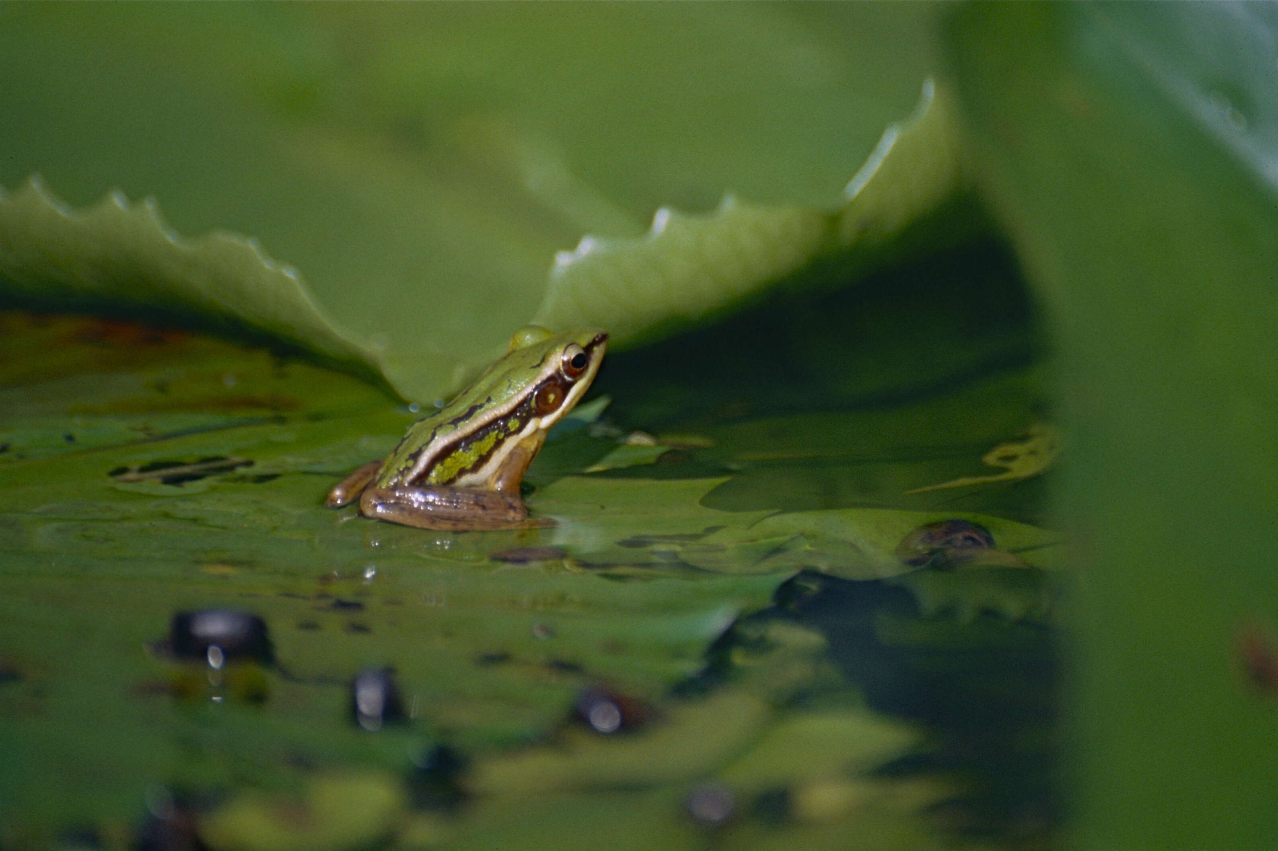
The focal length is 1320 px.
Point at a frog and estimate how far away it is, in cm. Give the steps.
Location: (481, 440)
Edges: (376, 519), (606, 332)
Size in the image = √((606 - 376)² + (519 - 332)²) = 296 px
True size ≈ 4.5 cm
Distance = focal length · true size / size in the image = 1320 · 4.5 / 296 = 20.1 cm
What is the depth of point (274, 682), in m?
0.14
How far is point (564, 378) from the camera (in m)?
0.20
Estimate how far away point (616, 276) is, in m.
0.18
